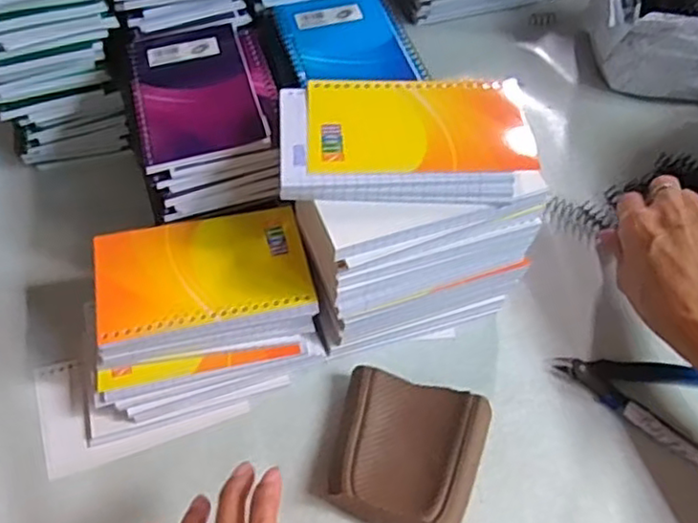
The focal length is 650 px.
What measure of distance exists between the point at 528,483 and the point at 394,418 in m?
0.090

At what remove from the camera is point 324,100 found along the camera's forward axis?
1.303 ft

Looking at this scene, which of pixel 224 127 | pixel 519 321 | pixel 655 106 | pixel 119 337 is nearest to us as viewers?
pixel 119 337

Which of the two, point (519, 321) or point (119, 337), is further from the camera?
point (519, 321)

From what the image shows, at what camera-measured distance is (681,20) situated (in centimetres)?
53.7

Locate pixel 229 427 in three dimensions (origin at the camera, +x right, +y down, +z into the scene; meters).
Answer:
(-0.078, 0.108, 0.423)

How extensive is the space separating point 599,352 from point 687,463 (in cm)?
8.5

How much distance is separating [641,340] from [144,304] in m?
0.340

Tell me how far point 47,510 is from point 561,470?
314 millimetres

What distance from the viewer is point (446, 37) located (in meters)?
0.670

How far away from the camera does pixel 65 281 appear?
1.591 feet

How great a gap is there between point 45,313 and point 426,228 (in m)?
0.288

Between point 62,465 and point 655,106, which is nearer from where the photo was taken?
point 62,465

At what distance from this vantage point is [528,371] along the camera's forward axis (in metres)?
0.452

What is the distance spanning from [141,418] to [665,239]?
1.168ft

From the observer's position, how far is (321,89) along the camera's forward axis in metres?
0.403

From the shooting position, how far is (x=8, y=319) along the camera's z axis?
18.06 inches

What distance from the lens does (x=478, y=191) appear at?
1.202ft

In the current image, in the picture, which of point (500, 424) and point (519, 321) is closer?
point (500, 424)

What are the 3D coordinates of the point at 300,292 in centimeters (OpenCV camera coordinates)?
(-3.0, 1.8, 39.8)

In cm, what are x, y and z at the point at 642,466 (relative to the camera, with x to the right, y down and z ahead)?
(18.2, 12.7, 41.9)

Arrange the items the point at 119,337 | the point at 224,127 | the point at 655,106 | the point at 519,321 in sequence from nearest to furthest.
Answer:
the point at 119,337 → the point at 224,127 → the point at 519,321 → the point at 655,106

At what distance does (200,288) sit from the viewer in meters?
0.395
